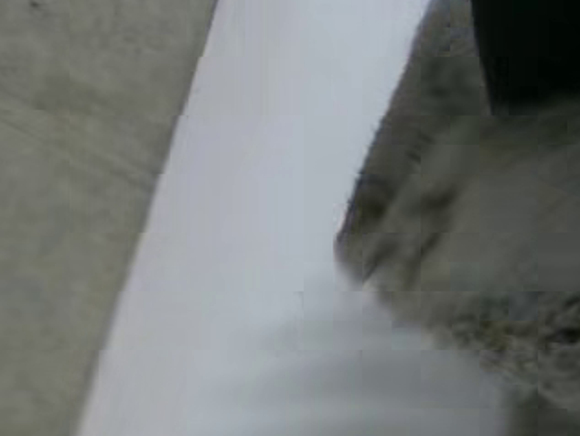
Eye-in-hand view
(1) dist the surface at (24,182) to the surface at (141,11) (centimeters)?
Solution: 20.3 centimeters
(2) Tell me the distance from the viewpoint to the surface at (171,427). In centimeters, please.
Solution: 39.3 centimeters
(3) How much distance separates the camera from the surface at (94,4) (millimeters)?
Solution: 610 millimeters
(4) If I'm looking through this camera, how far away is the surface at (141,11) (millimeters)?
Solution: 637 millimeters
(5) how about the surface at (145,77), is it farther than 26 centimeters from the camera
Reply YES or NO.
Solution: YES
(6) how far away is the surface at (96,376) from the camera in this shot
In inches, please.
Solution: 20.6 inches
